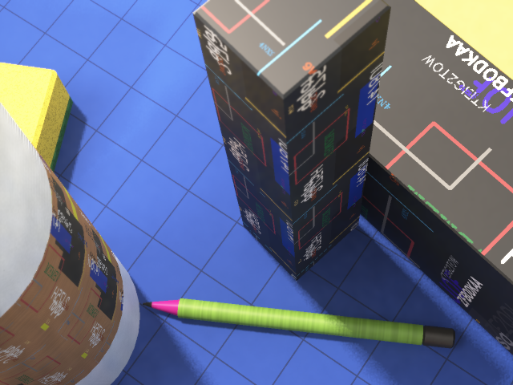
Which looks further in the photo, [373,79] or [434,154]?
[434,154]

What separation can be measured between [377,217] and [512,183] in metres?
0.078

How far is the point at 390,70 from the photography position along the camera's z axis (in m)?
0.386

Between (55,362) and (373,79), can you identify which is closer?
(373,79)

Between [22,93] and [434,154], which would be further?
[22,93]

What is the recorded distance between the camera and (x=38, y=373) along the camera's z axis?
0.343 metres

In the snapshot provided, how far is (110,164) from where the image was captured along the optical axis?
0.462m

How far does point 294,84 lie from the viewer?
24.8 centimetres

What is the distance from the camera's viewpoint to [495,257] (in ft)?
1.164

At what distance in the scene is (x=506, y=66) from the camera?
1.161 m

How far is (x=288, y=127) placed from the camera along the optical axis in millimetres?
267

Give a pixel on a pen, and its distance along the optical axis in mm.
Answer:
[308,322], 419 mm

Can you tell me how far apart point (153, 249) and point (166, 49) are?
0.112m

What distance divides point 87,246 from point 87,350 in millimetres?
53

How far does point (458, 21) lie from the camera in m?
1.188

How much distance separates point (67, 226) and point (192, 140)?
0.165 metres

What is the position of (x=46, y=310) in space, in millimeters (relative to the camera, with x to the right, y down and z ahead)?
(-71, 40, 304)

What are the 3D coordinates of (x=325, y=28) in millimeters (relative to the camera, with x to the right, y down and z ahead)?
(20, -46, 253)
